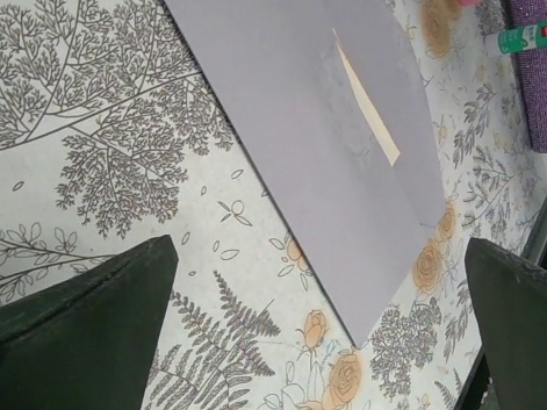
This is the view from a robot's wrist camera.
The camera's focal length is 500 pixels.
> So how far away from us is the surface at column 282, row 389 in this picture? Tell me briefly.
Maybe 242 millimetres.
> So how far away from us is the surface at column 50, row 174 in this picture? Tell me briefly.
Maybe 173 millimetres.
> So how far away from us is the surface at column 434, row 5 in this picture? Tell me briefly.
Maybe 355 millimetres.
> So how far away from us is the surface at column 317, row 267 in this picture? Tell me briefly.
Maybe 257 millimetres.
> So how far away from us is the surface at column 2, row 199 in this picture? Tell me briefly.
Maybe 164 millimetres.
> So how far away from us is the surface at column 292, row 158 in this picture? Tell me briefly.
Maybe 246 millimetres.
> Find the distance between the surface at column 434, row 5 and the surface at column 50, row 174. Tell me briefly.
Looks like 299 millimetres.
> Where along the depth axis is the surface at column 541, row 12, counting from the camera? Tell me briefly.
424 millimetres or so.
